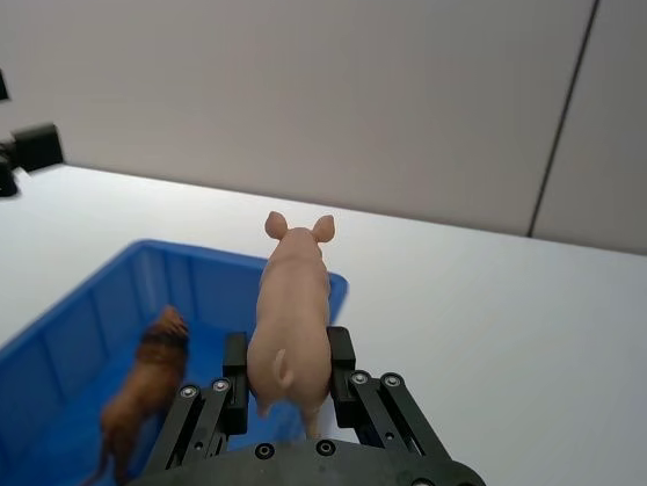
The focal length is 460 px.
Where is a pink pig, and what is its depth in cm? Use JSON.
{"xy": [290, 368], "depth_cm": 14.7}
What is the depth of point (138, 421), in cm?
25.5
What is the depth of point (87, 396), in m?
0.323
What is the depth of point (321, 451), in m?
0.104
